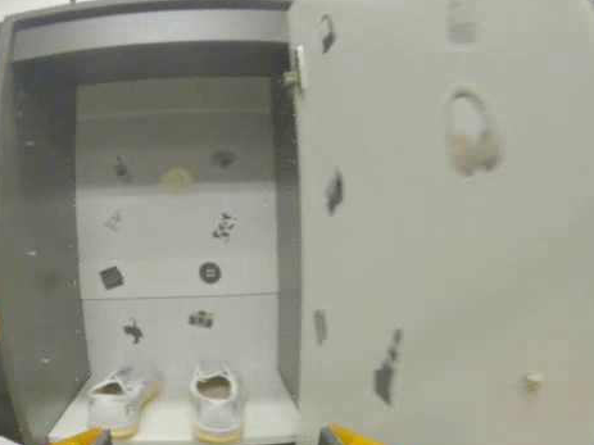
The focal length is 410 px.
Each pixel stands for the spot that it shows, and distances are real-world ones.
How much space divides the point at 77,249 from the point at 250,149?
14.30 inches

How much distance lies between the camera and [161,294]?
660 millimetres

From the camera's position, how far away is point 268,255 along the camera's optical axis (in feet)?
2.323

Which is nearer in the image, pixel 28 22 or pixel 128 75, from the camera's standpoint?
pixel 28 22

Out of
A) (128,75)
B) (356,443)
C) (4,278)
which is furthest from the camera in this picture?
(128,75)

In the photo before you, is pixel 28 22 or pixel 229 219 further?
pixel 229 219

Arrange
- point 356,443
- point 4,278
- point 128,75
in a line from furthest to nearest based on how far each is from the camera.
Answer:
point 128,75, point 4,278, point 356,443

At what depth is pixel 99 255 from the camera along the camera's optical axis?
2.107ft

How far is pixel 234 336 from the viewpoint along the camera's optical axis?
2.237ft

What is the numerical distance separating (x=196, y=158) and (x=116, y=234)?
0.673ft

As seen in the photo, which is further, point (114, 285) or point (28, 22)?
point (114, 285)

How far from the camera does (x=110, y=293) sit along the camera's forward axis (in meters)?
0.640

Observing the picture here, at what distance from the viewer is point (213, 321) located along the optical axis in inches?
26.63

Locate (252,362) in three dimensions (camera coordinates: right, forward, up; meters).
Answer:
(-0.073, 0.685, -0.280)

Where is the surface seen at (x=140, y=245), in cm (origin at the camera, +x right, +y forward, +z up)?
(-26.2, 66.0, -4.2)

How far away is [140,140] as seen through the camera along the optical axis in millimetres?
678

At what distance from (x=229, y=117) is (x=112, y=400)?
56.4 centimetres

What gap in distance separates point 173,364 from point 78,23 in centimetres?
63.3

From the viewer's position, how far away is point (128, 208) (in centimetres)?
66.2

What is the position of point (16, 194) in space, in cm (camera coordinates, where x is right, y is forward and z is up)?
(-34.0, 42.5, 5.1)

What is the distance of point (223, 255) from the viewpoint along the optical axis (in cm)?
69.1

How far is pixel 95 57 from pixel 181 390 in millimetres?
593

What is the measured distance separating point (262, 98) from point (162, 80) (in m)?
0.188
